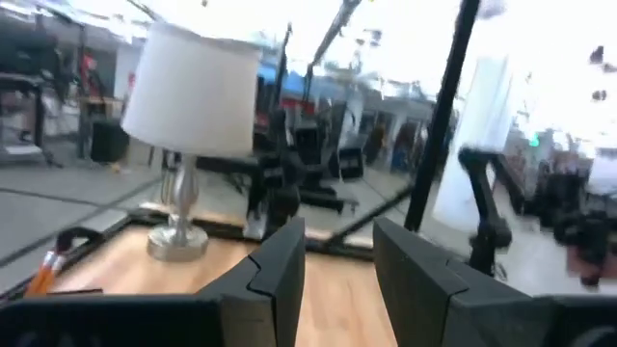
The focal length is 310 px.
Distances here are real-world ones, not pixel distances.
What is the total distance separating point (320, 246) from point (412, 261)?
32.28 inches

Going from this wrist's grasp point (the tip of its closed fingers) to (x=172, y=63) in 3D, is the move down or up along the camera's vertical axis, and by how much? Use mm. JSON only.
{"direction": "up", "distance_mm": 215}

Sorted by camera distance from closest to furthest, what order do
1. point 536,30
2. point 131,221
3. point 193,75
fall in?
point 193,75, point 131,221, point 536,30

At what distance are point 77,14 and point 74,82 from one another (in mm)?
890

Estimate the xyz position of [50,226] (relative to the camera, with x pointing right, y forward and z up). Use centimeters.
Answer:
(-203.5, 241.0, -39.5)

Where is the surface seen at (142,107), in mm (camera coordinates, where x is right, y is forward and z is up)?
(-304, 558, 124)

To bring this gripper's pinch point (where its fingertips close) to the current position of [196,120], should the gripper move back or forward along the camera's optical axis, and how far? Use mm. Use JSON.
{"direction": "forward", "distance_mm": 459}

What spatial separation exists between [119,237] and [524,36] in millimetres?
4275

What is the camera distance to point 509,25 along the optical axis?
343.0 centimetres

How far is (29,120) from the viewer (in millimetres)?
3752

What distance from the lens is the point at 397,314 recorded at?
0.08 metres

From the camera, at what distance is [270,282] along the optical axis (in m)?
0.06

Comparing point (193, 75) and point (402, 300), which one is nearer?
point (402, 300)

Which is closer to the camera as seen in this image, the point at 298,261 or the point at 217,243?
the point at 298,261

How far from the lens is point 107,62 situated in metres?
4.33

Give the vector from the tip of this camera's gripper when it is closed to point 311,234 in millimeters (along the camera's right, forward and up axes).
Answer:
(-9, 822, -154)

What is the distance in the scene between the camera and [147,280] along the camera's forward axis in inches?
23.55

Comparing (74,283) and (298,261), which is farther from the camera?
(74,283)

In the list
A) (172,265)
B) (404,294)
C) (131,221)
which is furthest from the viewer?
(131,221)

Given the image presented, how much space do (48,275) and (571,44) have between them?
4660 millimetres

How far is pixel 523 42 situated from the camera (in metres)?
3.46

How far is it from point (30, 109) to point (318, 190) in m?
4.30

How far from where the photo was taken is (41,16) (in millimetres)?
3974

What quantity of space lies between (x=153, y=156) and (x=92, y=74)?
53.27 inches

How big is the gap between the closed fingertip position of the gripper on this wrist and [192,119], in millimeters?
523

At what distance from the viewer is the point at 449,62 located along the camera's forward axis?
0.66m

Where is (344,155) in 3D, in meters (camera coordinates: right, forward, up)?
(0.061, 0.574, 0.038)
